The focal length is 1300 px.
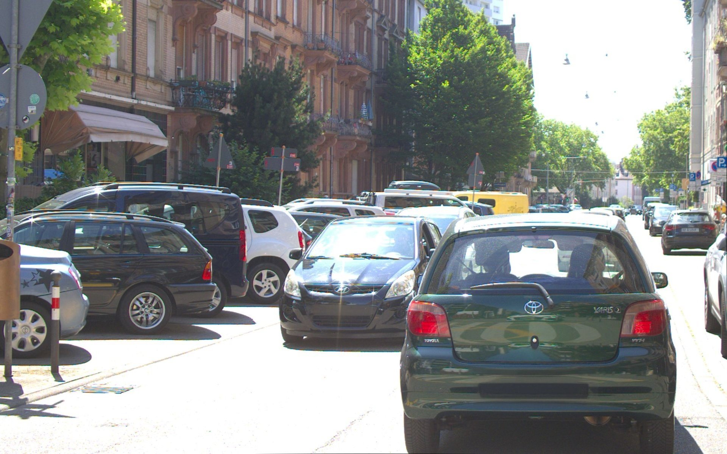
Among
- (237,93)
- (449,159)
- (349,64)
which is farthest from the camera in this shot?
(449,159)

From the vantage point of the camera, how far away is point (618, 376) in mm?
7127

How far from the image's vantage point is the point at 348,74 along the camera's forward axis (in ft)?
214

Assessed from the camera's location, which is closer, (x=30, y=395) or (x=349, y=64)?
(x=30, y=395)

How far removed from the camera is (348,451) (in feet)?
27.3

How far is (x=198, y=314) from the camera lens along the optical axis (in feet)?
53.7

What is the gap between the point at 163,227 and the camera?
16.0 meters

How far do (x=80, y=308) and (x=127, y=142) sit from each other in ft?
71.7

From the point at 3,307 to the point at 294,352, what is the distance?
324cm

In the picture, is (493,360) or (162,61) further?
(162,61)

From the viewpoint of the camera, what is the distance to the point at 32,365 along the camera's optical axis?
1279 centimetres

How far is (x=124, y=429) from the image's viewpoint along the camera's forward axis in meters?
9.35

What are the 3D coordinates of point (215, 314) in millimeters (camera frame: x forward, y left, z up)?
(16261, 1823, -1145)

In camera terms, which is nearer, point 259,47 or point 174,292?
point 174,292

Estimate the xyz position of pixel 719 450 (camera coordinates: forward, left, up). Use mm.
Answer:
(8294, -2290, -1449)

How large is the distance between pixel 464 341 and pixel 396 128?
6942cm

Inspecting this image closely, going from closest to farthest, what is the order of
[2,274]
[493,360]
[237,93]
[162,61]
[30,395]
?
[493,360]
[30,395]
[2,274]
[162,61]
[237,93]

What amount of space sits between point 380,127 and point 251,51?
60.5 ft

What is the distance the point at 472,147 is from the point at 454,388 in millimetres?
67326

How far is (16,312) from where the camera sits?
1311 cm

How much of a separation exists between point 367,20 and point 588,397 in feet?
208

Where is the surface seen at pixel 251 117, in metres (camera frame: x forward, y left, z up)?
(49.79, 4.19, 4.01)

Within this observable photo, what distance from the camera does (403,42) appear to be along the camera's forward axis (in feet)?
257
